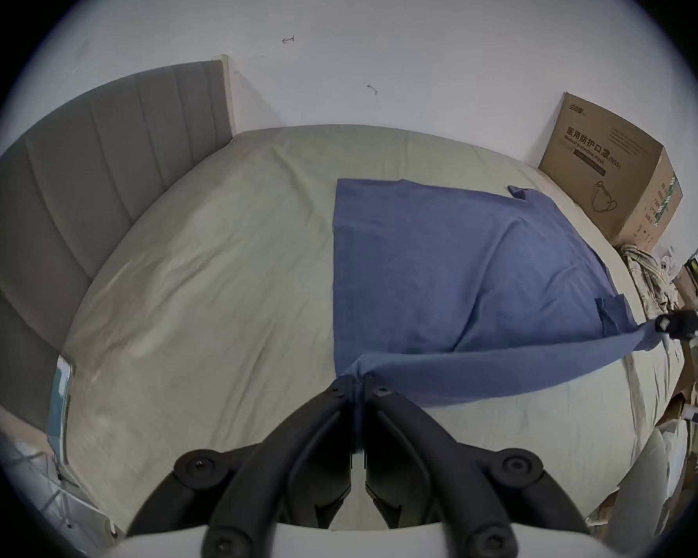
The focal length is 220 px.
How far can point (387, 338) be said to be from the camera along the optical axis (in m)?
0.209

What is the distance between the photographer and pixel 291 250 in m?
0.283

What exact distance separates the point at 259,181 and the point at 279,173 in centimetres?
4.9

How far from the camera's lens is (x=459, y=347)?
0.201m

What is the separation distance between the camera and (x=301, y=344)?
0.204m

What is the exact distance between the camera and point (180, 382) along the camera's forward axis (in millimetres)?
168

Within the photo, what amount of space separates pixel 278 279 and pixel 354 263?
93 mm

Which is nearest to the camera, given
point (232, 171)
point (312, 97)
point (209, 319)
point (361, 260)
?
point (209, 319)

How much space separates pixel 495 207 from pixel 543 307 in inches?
9.68

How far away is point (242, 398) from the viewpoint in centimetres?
16.8

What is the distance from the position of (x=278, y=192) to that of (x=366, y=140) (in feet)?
1.329

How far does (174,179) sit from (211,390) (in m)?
0.608

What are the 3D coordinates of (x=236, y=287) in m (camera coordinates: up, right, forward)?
(-0.010, -0.133, 0.243)

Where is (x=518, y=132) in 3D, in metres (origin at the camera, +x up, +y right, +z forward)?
(0.708, 0.791, 0.698)

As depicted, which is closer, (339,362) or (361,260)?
(339,362)

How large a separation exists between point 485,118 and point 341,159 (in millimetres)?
774

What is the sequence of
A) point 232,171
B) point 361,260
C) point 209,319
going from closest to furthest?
point 209,319 → point 361,260 → point 232,171

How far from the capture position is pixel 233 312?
0.222m

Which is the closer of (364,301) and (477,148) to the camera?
(364,301)

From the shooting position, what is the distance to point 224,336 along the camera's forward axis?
204 millimetres

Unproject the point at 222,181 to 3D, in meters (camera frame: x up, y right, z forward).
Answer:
(0.224, -0.292, 0.430)

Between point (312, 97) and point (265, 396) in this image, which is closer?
point (265, 396)

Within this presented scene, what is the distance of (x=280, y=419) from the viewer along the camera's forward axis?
0.159 m
